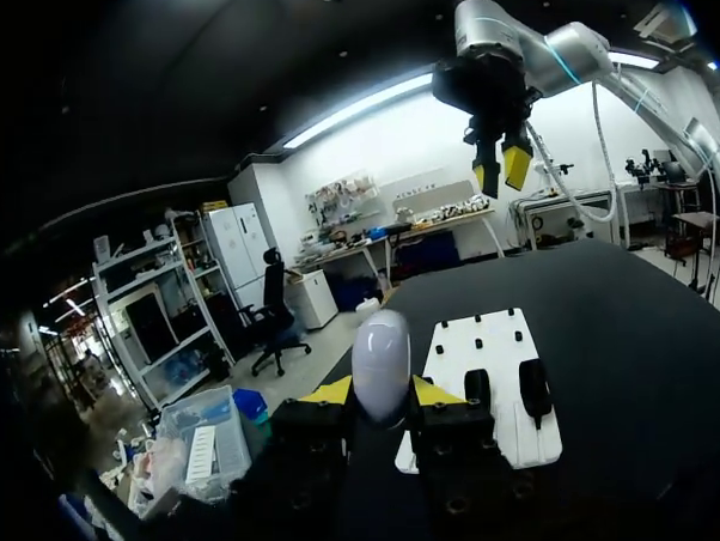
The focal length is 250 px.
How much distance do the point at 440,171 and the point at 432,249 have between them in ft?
3.318

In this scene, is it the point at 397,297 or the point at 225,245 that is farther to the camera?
the point at 225,245

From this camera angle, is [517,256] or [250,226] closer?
[517,256]

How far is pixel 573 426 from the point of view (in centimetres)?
13.5

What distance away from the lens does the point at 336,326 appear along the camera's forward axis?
9.194ft

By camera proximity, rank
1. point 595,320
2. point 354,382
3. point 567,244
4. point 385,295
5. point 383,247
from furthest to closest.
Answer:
point 383,247, point 385,295, point 567,244, point 595,320, point 354,382

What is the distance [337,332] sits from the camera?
2.614 m

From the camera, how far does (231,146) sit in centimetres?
330.7

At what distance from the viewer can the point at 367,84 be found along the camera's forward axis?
2.523 metres

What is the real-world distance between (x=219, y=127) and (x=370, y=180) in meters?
2.437

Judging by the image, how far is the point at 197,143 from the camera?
2.867 meters

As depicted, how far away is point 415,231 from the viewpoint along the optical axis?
8.709 ft

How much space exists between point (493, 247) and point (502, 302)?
2763 millimetres

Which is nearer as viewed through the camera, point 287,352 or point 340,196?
point 287,352

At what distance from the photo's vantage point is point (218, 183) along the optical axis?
3.676m

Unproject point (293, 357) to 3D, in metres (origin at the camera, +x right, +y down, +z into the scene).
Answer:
(-0.684, 0.862, 2.385)

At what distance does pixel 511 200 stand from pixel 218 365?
12.756ft

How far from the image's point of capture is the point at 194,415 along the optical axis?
1.708 ft

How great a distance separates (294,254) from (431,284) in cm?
329.7

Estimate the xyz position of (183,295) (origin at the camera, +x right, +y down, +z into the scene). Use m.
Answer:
(-2.308, 0.279, 2.689)

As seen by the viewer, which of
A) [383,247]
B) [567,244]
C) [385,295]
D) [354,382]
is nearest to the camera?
[354,382]

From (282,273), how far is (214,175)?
2563 millimetres

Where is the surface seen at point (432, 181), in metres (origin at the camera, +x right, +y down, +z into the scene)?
(0.884, -1.130, 2.940)
